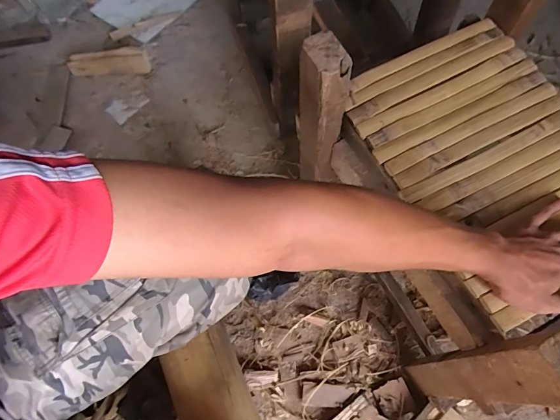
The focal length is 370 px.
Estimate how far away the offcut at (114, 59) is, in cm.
92.1
